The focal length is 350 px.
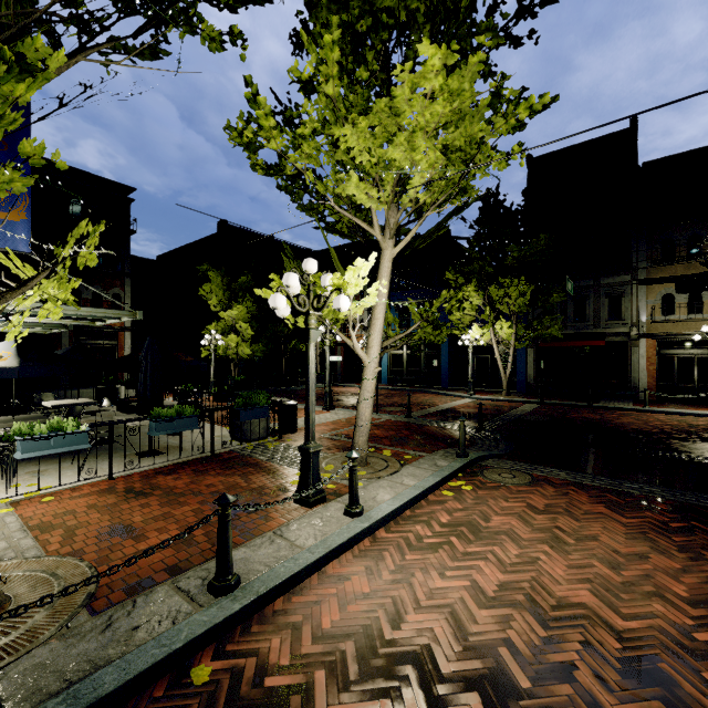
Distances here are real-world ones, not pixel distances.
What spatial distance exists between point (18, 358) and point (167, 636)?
723cm

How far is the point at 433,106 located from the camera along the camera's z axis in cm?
482

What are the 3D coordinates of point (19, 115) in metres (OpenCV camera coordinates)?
(-2.08, -1.48, 2.20)

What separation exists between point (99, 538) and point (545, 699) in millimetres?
4862

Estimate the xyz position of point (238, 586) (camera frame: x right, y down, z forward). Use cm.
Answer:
(-111, 223, 339)

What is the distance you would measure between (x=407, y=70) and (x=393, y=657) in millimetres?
6132

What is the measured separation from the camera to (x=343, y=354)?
3117 cm

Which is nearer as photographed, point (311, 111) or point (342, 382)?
point (311, 111)

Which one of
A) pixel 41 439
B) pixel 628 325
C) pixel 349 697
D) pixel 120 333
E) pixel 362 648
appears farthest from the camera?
pixel 120 333

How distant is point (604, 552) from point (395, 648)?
3010 mm

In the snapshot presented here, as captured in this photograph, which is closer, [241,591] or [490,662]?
[490,662]

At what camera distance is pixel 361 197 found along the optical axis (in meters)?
5.89

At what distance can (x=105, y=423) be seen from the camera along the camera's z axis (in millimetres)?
6375

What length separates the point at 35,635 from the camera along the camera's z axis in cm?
279

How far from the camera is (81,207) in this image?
1997cm

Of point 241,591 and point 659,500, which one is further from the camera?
point 659,500

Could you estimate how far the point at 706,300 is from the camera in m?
17.1

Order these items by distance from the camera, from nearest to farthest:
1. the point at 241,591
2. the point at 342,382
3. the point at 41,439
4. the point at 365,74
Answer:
the point at 241,591 → the point at 365,74 → the point at 41,439 → the point at 342,382

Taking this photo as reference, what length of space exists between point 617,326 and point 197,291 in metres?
28.1

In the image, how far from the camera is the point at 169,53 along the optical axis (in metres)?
3.75

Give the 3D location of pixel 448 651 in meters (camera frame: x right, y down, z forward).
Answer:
(0.76, 2.37, 2.83)

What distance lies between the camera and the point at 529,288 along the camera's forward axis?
58.5 ft

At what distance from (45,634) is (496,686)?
11.4ft
